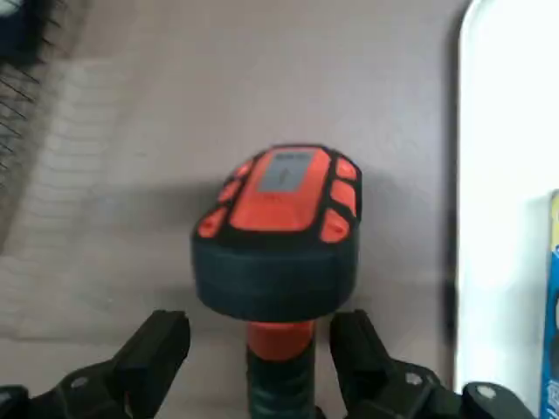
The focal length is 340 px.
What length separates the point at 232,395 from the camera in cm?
23.0

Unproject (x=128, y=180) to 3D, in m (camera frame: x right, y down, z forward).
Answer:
(-0.103, -0.022, 0.226)

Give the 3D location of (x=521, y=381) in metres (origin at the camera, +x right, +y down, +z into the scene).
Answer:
(0.135, 0.095, 0.189)

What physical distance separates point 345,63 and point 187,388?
0.777 feet

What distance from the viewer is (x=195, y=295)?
22.6 cm

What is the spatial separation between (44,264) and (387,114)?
26.1 centimetres

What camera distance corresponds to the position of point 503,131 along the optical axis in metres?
0.175

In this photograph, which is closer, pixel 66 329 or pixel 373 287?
pixel 373 287

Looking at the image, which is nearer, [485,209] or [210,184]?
[485,209]

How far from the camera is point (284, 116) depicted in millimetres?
199

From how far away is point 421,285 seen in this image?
195mm

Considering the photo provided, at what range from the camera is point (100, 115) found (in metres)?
0.224

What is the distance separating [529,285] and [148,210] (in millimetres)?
231

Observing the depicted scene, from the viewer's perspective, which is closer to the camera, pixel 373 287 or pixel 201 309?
pixel 373 287

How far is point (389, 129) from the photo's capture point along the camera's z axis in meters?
0.187

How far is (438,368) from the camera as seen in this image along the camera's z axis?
19.8 centimetres

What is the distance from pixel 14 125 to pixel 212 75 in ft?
0.503
